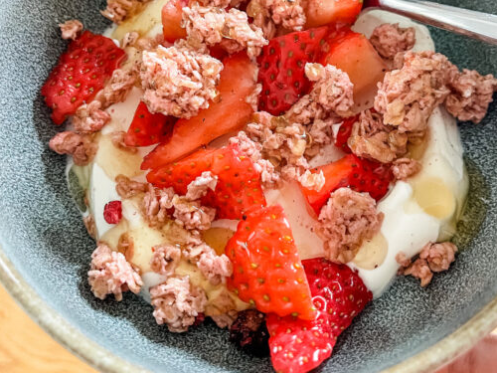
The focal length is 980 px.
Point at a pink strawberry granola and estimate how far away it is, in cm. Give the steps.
Pixel: (178, 80)
Endpoints: (140, 79), (218, 81)
Size in pixels = sqrt((218 - 140)**2 + (81 - 79)**2) = 78 px
True size ~ 2.1 cm
Distance = focal length * true size / size in pixels = 980 * 2.1 / 78 = 26.4 cm
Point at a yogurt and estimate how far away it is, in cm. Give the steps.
Pixel: (405, 200)
Endpoints: (106, 33), (455, 221)
Size in pixels = sqrt((455 - 106)**2 + (221 - 33)**2) = 396 px
True size ~ 11.0 cm
Distance = focal length * true size / size in pixels = 980 * 11.0 / 396 = 27.2 cm
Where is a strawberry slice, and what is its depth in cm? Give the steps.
Pixel: (229, 180)
Endpoints: (148, 172), (262, 191)
Size in pixels = sqrt((262 - 148)**2 + (191 - 172)**2) = 116 px
True size ~ 3.1 cm
Distance = focal length * true size / size in pixels = 980 * 3.1 / 116 = 26.2 cm
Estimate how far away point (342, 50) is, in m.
0.284
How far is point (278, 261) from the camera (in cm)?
24.9
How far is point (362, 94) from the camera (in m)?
0.292
